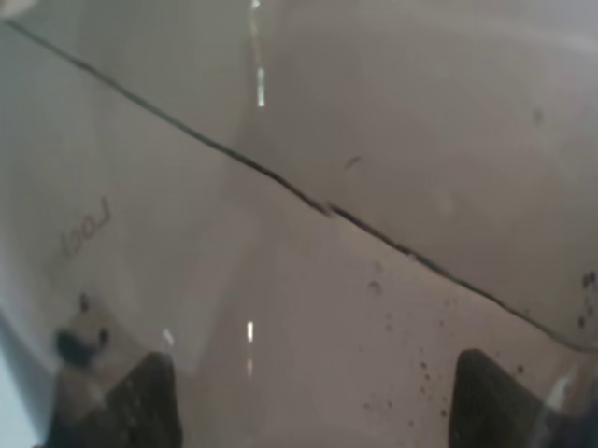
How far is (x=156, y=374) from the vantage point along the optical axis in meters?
0.110
